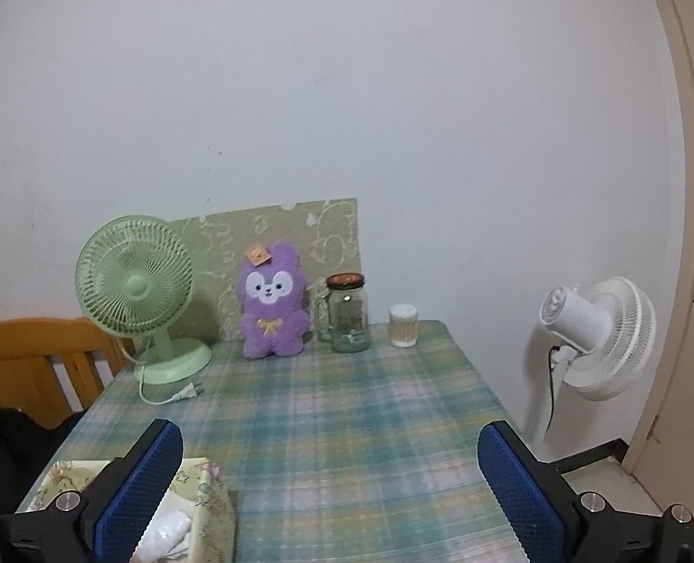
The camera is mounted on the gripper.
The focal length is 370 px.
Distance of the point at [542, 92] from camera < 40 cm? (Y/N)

N

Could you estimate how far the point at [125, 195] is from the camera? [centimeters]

67.5 cm

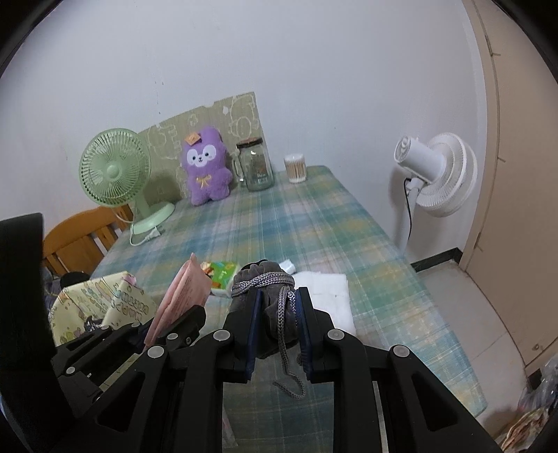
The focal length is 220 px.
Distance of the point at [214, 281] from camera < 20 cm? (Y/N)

N

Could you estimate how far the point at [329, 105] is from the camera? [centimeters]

56.2 cm

